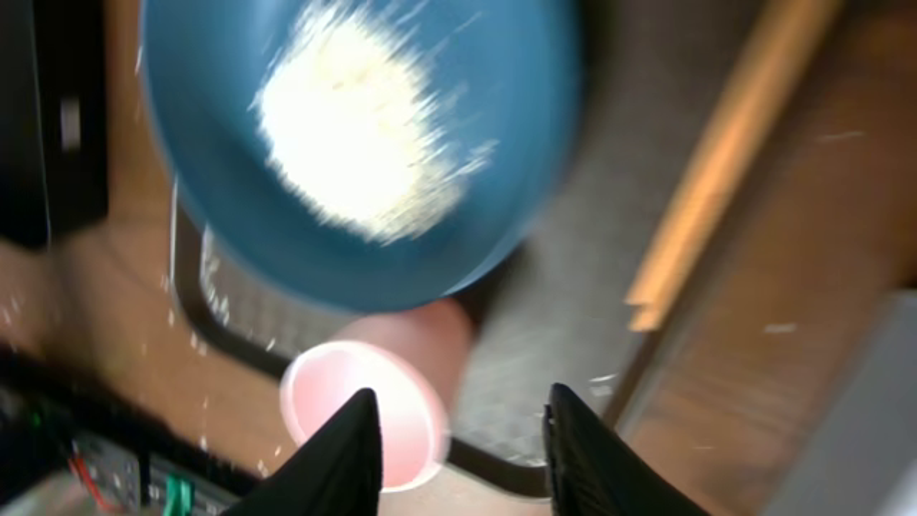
From the fingertips, the nearer of the pink cup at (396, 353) and the small light-blue bowl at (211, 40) is the pink cup.
